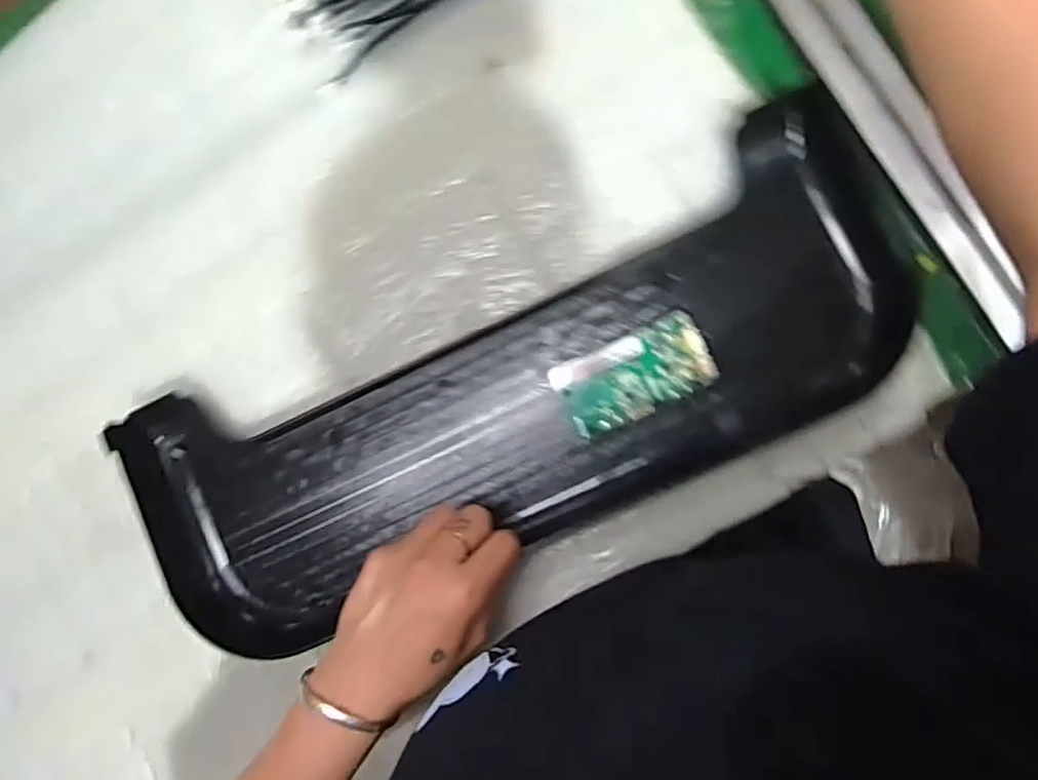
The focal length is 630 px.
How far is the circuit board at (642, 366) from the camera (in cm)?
40.6
